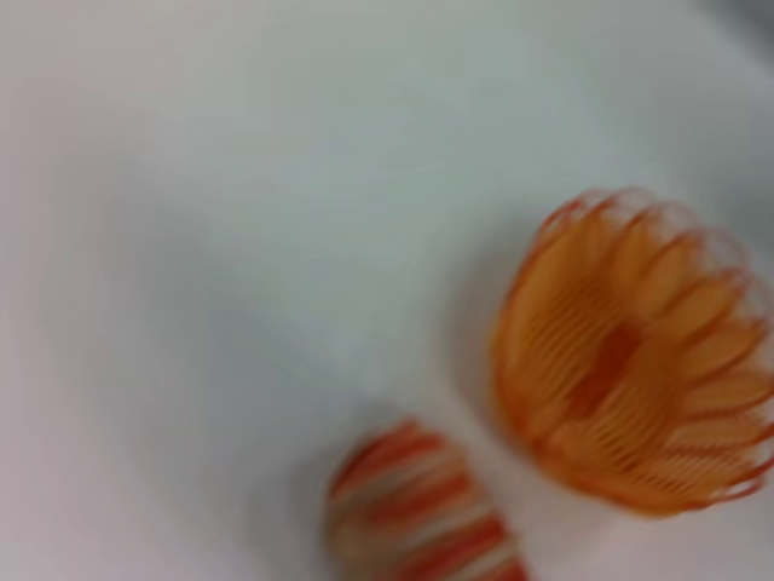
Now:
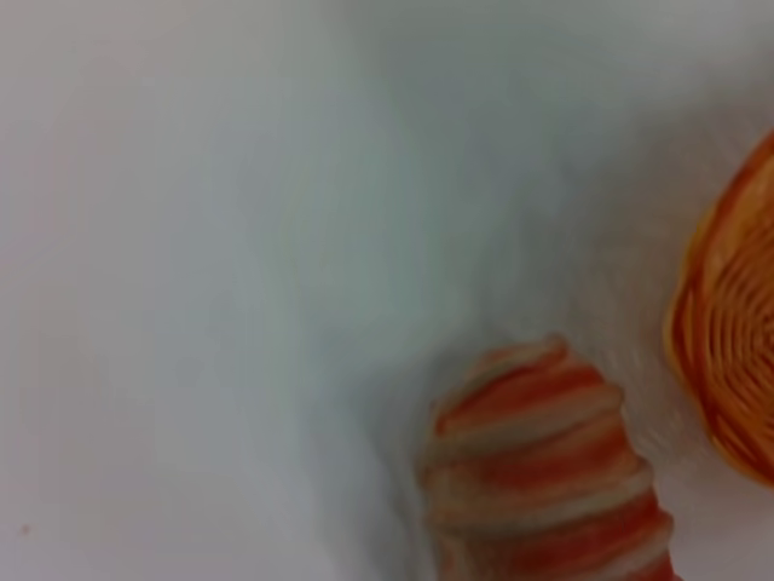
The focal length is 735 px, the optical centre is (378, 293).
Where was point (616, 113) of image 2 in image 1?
[441, 252]
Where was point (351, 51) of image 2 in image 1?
[243, 222]
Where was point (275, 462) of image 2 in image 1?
[229, 548]
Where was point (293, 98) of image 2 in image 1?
[203, 259]
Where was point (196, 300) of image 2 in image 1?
[146, 423]
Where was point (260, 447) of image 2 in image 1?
[215, 536]
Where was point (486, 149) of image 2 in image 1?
[355, 284]
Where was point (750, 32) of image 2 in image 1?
[521, 190]
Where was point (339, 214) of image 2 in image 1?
[252, 343]
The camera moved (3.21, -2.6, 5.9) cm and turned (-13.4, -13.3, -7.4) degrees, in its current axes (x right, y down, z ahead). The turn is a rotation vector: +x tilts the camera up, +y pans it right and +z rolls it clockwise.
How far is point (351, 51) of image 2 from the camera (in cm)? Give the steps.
Same point in image 1: (243, 222)
Lens distortion: small
Corrected for the turn = (243, 222) rotated by (13.4, 13.3, 7.4) degrees = (435, 37)
Disparity in x = 435 - 351 = 84 px
Pixels from centre = 435 - 378 = 57 px
Depth = (focal length * move right - pixels from centre * move ahead) / disparity = (735 * 3.21 - 57 * 5.9) / 84 = (2359.35 - 336.3) / 84 = 2023.05 / 84 = 24.1 cm
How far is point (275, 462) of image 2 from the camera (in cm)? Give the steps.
Same point in image 1: (229, 548)
Lens distortion: small
Corrected for the turn = (229, 548) rotated by (13.4, 13.3, 7.4) degrees = (386, 354)
Disparity in x = 386 - 275 = 111 px
Pixels from centre = 386 - 378 = 8 px
Depth = (focal length * move right - pixels from centre * move ahead) / disparity = (735 * 3.21 - 8 * 5.9) / 111 = (2359.35 - 47.2) / 111 = 2312.15 / 111 = 20.8 cm
